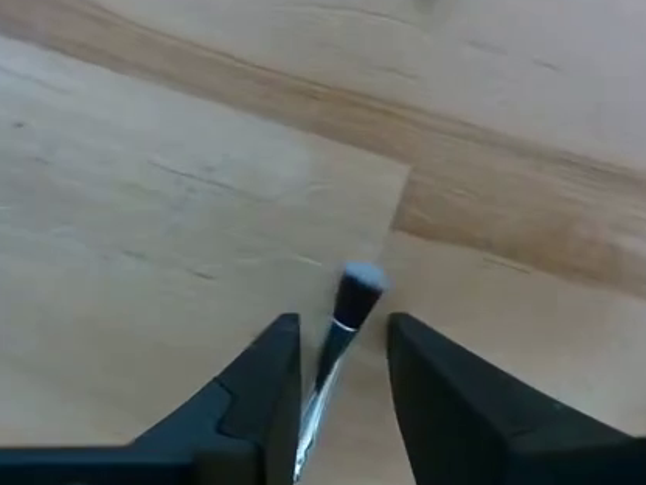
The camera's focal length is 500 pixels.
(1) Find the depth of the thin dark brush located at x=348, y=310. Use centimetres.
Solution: Maybe 11 centimetres.
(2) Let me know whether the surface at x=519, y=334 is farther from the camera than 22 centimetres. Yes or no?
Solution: No
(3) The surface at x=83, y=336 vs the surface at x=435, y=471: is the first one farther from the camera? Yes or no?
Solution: Yes
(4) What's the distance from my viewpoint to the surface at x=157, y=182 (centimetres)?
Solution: Somewhere near 10 centimetres.
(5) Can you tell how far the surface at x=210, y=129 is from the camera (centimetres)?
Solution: I'd estimate 10 centimetres.
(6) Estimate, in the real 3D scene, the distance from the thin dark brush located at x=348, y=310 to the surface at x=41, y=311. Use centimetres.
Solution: Approximately 7 centimetres.
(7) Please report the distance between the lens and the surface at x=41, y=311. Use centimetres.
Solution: Roughly 11 centimetres.
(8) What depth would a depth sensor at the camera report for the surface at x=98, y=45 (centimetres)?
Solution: Its depth is about 10 centimetres.
